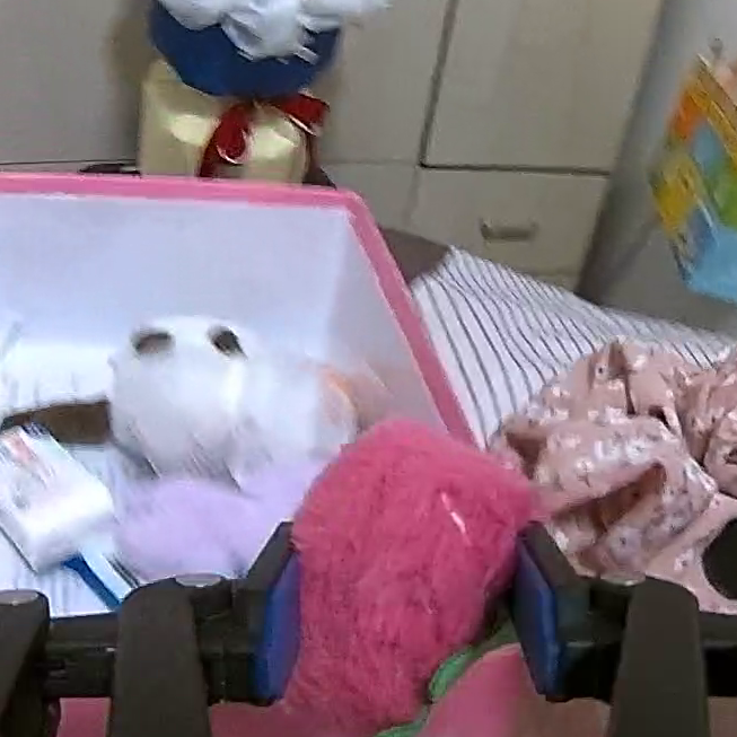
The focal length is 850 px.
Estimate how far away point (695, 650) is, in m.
0.083
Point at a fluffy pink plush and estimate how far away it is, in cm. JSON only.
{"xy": [408, 527], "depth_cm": 13.1}
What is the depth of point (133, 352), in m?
0.370
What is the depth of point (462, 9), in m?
1.079
